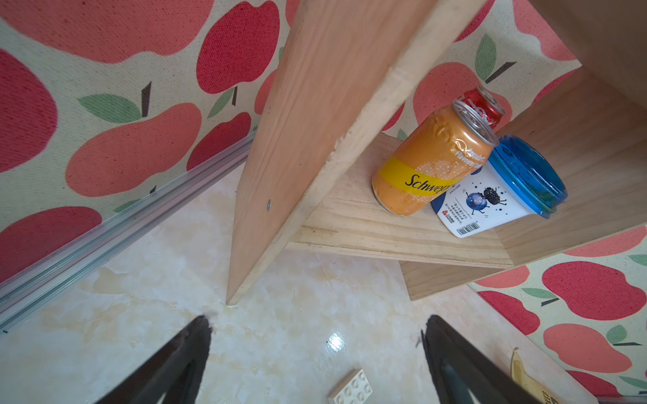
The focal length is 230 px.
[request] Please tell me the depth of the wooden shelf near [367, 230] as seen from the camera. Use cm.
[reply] About 23.8 cm.
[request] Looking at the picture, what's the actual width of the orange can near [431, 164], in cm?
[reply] I'd estimate 6.2 cm.
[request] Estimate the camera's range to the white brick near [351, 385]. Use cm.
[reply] I'd estimate 33.6 cm.
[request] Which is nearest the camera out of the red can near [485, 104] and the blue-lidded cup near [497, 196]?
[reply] Closer: the blue-lidded cup
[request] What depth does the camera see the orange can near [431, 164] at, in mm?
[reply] 212 mm, roughly.
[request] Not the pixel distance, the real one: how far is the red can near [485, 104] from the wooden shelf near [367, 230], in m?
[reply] That's roughly 0.245 m.
